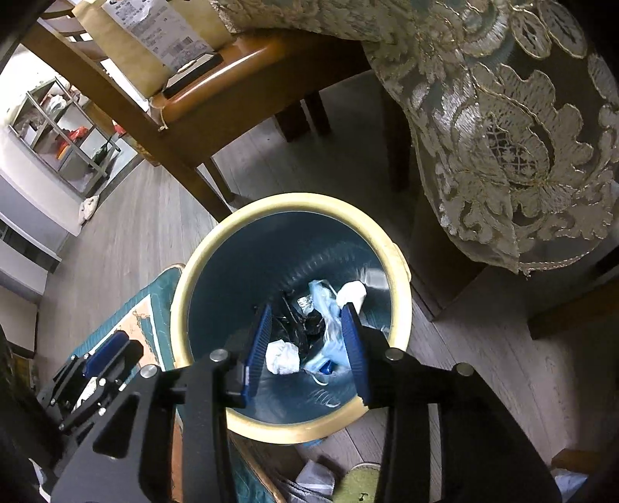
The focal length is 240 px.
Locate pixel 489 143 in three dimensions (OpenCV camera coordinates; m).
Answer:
(0.078, -0.047, 0.071)

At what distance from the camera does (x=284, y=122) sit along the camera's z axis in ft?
2.221

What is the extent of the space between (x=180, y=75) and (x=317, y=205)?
0.814 ft

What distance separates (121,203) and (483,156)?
1540 millimetres

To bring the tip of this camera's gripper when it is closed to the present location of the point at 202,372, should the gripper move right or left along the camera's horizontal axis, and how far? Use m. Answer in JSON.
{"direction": "left", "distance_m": 0.036}

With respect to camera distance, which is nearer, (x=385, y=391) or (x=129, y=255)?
(x=385, y=391)

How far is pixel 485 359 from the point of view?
32.4 cm

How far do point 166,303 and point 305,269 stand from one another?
0.221 m

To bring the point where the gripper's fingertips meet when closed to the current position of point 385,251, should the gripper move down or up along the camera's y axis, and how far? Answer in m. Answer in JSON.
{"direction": "up", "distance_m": 0.038}

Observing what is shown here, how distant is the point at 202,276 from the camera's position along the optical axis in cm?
27.9

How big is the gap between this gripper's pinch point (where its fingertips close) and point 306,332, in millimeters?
220

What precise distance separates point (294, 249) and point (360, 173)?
1.226 feet

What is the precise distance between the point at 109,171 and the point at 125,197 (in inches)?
36.15

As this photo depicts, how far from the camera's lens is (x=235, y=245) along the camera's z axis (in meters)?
0.297

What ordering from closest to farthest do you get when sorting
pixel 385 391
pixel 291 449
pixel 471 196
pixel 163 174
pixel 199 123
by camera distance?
pixel 385 391, pixel 471 196, pixel 199 123, pixel 291 449, pixel 163 174

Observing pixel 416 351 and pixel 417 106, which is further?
pixel 416 351

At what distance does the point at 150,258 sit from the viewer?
0.724m

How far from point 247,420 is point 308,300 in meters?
0.207

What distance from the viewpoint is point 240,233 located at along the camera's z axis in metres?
0.290

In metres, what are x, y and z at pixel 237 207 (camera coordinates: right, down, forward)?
(-0.205, -0.133, 0.680)

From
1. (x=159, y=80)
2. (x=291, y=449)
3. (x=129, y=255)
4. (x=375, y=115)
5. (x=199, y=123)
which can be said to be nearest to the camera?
(x=199, y=123)

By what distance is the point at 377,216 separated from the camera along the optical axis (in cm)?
52.8

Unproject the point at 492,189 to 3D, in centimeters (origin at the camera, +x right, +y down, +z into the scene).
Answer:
(9.7, -3.3, 9.3)

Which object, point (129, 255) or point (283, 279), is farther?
point (129, 255)

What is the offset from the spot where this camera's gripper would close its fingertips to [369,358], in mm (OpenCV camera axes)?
(22, 2, -50)

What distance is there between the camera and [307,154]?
69.3 centimetres

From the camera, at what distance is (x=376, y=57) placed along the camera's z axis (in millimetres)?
152
